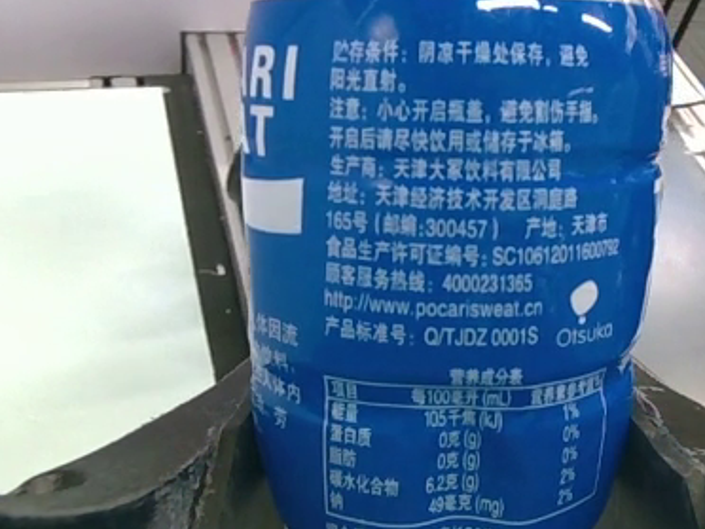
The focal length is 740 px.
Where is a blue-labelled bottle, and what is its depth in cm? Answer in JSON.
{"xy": [457, 52], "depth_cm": 7.6}
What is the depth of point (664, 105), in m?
0.092
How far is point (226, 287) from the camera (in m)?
0.565
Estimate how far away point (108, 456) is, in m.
0.087
